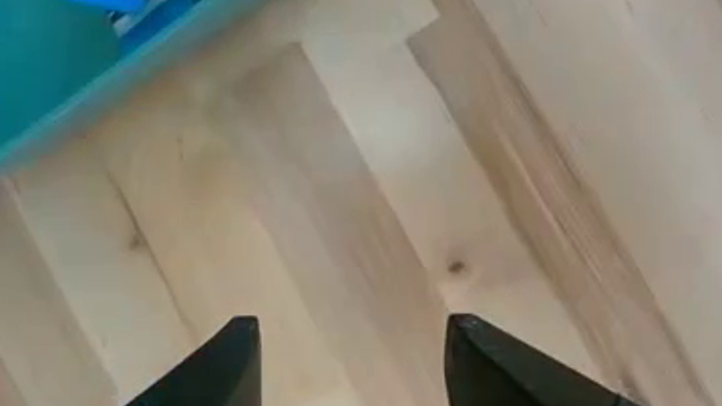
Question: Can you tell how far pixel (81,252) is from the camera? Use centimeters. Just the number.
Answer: 24.9

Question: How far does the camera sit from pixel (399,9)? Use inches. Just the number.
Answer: 8.5

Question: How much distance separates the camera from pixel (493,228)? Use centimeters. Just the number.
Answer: 21.6

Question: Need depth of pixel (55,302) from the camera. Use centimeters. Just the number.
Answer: 25.4

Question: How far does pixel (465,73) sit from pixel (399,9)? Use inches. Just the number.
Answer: 1.2

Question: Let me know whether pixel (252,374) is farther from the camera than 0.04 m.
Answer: yes

